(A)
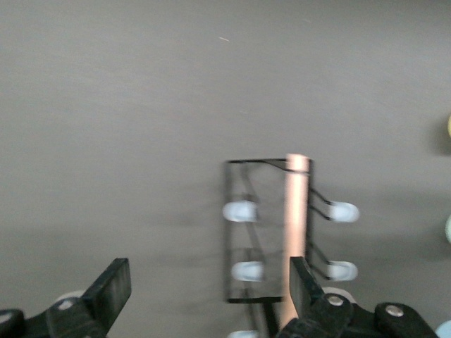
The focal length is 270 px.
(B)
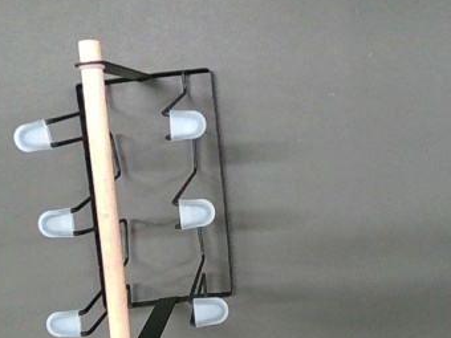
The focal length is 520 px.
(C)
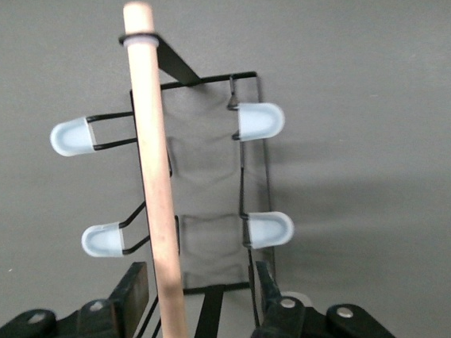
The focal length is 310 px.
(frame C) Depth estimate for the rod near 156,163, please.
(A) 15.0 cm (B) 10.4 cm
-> A
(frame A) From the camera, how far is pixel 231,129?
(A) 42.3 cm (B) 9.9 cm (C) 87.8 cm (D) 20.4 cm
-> A
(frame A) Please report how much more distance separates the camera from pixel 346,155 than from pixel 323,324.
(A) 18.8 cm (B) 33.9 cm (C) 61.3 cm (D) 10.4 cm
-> B
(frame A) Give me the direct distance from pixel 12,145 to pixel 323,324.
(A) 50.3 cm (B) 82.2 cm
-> A
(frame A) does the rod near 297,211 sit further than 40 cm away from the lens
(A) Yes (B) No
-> B
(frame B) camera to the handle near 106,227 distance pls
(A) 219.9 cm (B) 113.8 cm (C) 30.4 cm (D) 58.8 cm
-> C
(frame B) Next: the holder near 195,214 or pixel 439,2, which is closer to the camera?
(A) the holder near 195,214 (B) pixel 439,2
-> A
